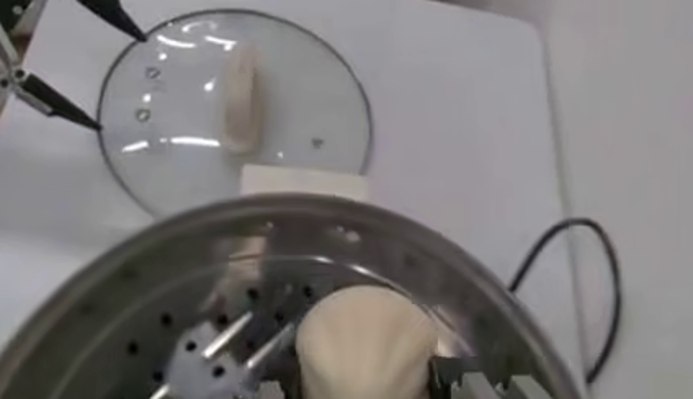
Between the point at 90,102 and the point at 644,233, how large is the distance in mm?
550

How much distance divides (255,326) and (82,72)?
0.384 meters

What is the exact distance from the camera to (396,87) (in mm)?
631

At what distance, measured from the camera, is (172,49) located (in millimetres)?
586

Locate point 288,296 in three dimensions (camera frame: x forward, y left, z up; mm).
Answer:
(338, 37, -62)

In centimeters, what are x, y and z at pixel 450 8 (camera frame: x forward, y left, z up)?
(71.0, -13.2, 24.1)

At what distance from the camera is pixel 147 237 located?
272 millimetres

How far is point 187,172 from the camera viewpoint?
1.721ft

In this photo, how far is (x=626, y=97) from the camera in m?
0.556

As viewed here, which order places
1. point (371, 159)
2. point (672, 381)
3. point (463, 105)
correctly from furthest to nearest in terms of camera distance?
point (463, 105)
point (371, 159)
point (672, 381)

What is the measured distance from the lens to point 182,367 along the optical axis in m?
0.306

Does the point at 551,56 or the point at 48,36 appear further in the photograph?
the point at 551,56

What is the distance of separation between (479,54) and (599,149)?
0.629 feet

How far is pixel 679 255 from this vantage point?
0.449 meters

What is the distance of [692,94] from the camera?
1.553ft

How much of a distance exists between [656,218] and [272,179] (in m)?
0.360

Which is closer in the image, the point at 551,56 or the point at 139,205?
the point at 139,205

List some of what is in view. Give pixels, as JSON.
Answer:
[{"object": "glass lid", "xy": [301, 118]}, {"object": "steamed baozi", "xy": [363, 350]}]
